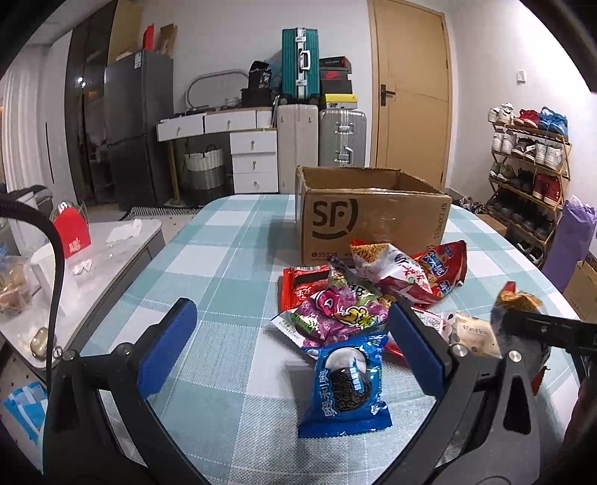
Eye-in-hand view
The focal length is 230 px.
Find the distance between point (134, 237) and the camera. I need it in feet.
2.2 feet
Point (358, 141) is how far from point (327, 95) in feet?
1.7 feet
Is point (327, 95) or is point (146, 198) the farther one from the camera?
Point (146, 198)
